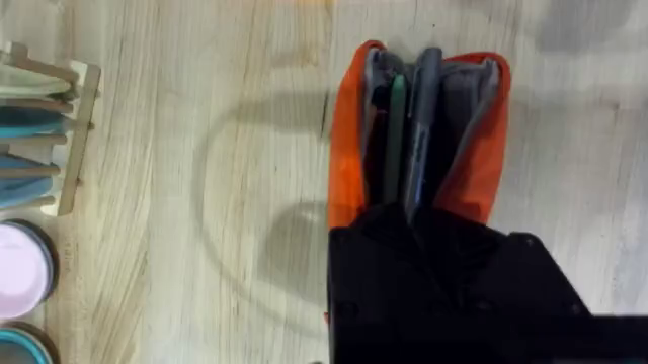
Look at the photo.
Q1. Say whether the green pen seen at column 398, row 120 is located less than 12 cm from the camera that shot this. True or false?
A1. false

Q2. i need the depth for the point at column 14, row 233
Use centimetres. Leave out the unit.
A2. 30.4

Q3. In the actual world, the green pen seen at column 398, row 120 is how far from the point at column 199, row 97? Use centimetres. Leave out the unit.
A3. 16.0

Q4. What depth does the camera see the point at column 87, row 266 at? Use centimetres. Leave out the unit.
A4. 31.6

